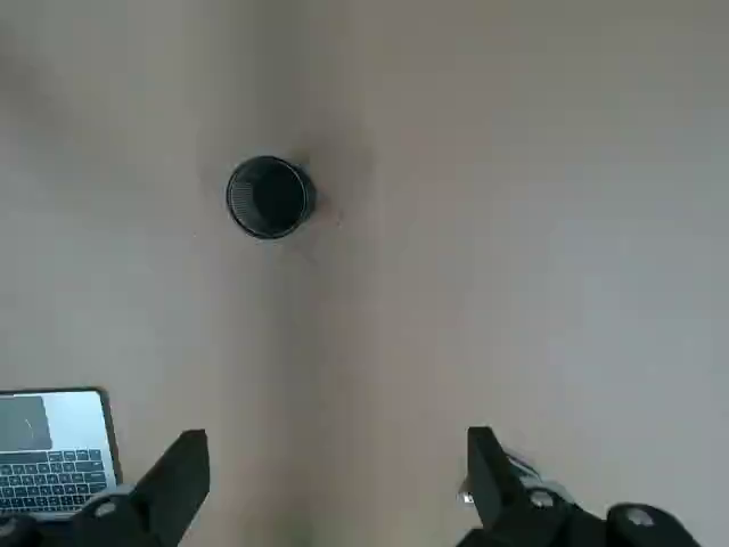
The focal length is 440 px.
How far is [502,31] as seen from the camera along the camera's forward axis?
0.525 m

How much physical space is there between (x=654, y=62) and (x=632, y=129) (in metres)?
0.079

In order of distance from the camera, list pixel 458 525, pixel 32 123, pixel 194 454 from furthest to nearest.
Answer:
pixel 458 525 → pixel 32 123 → pixel 194 454

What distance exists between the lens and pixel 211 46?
541 millimetres

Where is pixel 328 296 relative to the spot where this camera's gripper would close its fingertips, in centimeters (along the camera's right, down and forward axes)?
(-4.2, -2.6, 43.8)

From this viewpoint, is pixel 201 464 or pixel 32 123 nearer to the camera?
pixel 201 464

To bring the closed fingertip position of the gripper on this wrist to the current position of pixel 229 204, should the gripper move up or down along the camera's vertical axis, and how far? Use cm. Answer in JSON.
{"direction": "up", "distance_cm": 13.2}

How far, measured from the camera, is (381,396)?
61.7 centimetres

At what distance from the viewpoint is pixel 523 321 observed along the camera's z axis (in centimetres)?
59.0

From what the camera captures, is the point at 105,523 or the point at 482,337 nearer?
the point at 105,523

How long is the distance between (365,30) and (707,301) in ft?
1.842

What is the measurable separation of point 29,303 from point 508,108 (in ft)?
2.279

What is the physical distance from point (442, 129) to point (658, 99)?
26.4 centimetres

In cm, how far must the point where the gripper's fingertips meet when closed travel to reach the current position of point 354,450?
51.8

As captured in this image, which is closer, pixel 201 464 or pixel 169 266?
pixel 201 464

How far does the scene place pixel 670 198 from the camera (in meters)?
0.553

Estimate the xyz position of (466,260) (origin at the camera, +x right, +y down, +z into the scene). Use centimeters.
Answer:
(13.1, -2.0, 57.8)

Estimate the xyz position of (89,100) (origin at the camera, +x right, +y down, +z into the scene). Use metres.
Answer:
(-0.353, -0.223, 0.558)

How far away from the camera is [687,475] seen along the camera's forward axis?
2.044 feet

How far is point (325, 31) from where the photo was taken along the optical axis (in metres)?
0.533

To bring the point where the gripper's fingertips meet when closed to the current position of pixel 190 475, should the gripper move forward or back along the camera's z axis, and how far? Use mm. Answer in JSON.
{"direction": "back", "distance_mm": 29}

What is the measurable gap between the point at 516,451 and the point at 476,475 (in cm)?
56.0

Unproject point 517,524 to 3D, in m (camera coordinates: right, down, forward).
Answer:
(0.030, 0.050, 0.088)

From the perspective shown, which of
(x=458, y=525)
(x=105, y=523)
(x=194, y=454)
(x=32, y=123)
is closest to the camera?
(x=105, y=523)

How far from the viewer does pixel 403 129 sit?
1.806 ft

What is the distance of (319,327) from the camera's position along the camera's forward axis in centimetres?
60.2

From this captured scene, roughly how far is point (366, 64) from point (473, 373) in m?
0.425
